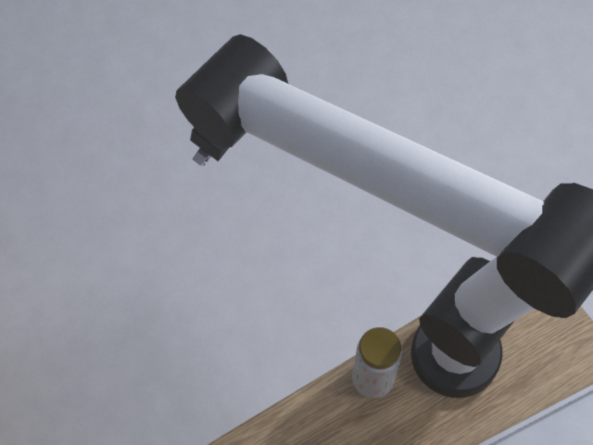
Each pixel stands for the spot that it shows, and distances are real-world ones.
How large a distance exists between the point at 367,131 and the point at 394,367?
397 mm

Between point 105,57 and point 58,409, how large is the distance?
0.975 metres

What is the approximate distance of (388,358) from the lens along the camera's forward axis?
5.143 feet

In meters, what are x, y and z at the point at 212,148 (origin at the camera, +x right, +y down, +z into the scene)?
(-0.126, -0.111, 1.621)

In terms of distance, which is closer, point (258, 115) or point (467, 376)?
point (258, 115)

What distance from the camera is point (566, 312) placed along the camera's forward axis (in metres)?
1.238

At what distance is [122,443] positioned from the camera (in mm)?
2444

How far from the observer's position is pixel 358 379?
5.422 feet

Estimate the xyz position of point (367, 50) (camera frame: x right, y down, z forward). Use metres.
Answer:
(0.192, -0.466, 2.928)

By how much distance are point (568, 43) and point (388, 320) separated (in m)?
0.962

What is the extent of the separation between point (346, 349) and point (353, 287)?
0.160m

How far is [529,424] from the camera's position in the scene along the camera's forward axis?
5.501ft

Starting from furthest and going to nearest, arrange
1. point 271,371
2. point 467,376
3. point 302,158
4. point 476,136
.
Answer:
point 476,136
point 271,371
point 467,376
point 302,158

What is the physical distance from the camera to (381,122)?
2826mm

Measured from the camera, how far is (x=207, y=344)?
2.551 meters

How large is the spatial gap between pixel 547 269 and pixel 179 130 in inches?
68.67

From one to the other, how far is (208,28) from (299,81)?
11.98 inches

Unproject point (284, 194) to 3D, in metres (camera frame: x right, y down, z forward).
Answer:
(-0.029, -0.072, 2.730)

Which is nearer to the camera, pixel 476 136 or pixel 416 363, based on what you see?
pixel 416 363

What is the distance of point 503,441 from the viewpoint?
1664 mm

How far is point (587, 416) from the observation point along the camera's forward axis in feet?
5.520

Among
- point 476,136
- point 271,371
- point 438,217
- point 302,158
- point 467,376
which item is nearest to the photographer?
point 438,217

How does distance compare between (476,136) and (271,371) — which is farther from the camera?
(476,136)
